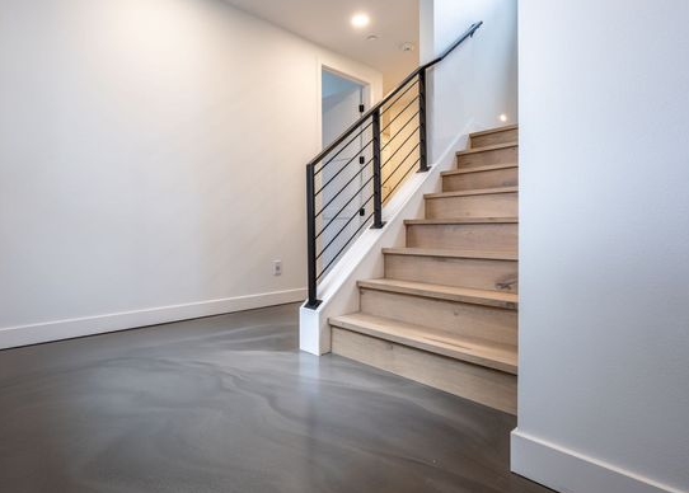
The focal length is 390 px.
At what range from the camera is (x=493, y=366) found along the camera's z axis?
1.49m

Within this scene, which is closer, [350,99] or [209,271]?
[209,271]

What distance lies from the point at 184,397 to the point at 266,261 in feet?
5.99

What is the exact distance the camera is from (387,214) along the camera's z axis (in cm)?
243

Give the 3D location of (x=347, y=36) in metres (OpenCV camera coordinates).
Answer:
(0.02, -1.99, 3.55)

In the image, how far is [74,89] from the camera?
2143 mm

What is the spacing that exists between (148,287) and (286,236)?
1270mm

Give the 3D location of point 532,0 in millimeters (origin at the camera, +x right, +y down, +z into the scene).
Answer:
(495, -658, 1037)

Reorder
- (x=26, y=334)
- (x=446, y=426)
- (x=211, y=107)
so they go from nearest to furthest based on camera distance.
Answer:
(x=446, y=426) → (x=26, y=334) → (x=211, y=107)

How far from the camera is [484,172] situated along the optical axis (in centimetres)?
252

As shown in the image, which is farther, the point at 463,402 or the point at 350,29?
the point at 350,29

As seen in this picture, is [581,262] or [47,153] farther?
[47,153]

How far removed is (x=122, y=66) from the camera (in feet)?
7.65

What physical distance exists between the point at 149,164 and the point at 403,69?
320cm

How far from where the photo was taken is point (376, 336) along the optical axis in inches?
73.0

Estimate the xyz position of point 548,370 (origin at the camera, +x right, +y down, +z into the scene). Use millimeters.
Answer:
(517, 312, 1083)

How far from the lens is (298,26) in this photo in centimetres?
331

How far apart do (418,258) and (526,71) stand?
3.95 feet

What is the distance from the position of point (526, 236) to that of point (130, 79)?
99.2 inches

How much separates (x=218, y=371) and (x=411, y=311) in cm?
95

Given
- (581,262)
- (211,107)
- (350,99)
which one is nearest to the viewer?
(581,262)

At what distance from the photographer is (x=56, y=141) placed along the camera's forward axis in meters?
2.11

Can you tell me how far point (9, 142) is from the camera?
195cm
